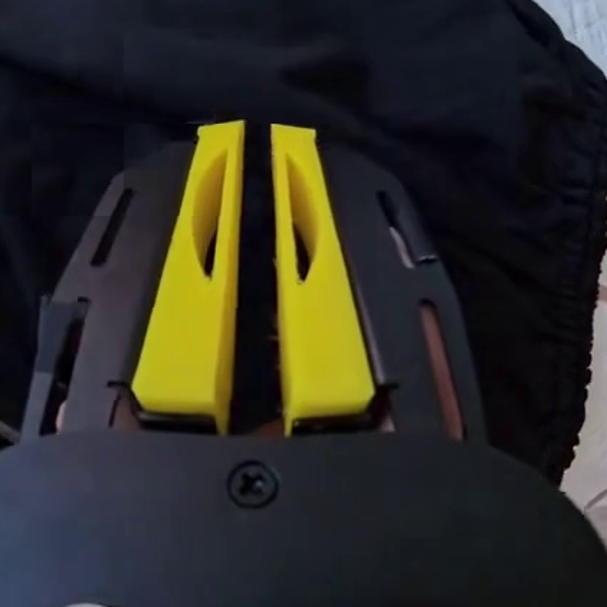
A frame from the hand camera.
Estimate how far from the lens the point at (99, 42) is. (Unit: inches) 7.8
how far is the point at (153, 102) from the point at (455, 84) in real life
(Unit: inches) 7.7
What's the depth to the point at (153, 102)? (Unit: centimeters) 20.8
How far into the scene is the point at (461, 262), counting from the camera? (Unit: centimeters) 21.1
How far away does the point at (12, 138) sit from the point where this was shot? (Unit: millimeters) 202
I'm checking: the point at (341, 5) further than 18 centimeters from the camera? Yes.
